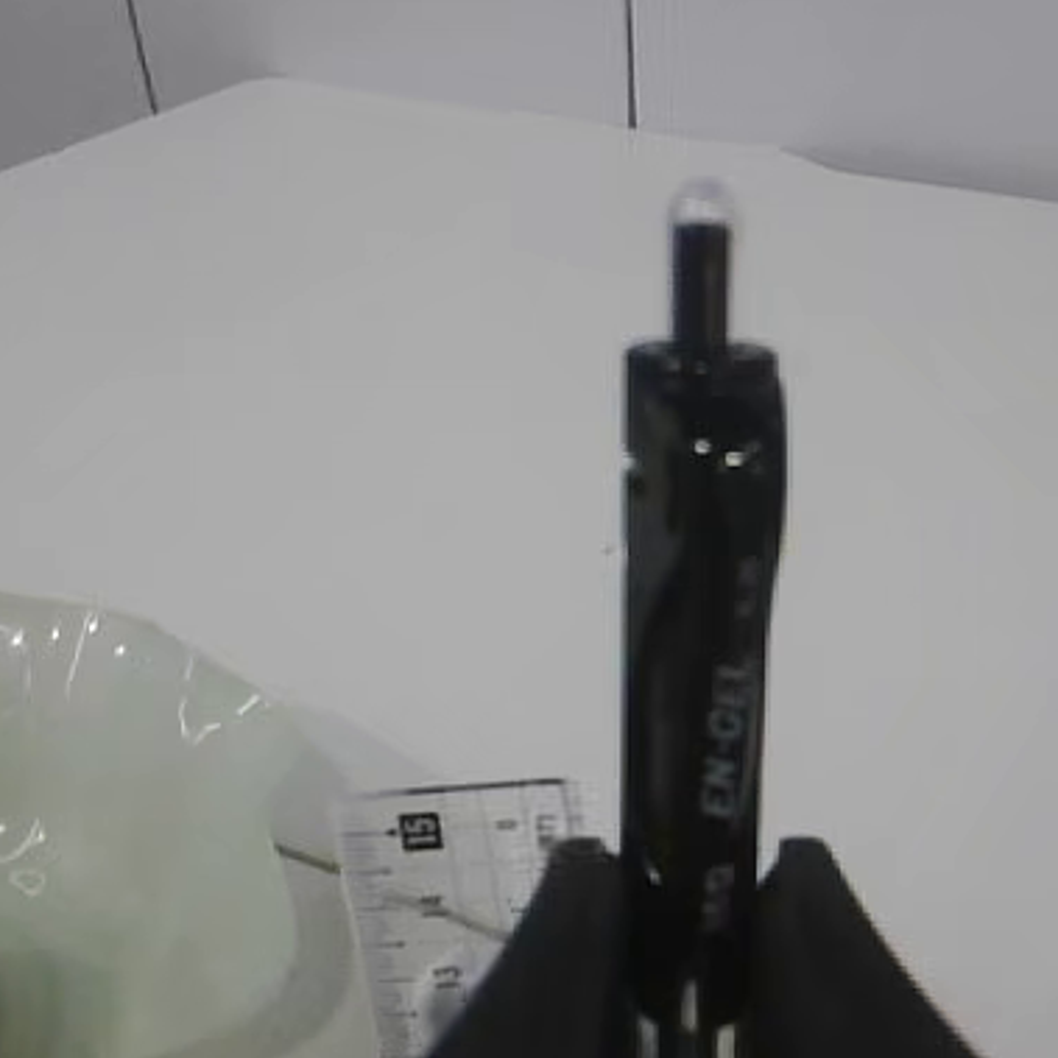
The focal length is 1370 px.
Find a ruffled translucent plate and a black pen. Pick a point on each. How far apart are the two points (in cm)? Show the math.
Ruffled translucent plate: at (29, 769), depth ≈ 36.2 cm
Black pen: at (704, 395), depth ≈ 9.9 cm
Difference in the image plane ≈ 18.5 cm
Depth difference = 36.2 - 9.9 = 26.3 cm
Distance = √(difference in the image plane² + depth difference²) = √(18.5² + 26.3²) = 32.2 cm
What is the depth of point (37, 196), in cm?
79.3
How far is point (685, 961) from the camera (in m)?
0.109
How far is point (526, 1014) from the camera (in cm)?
8.8
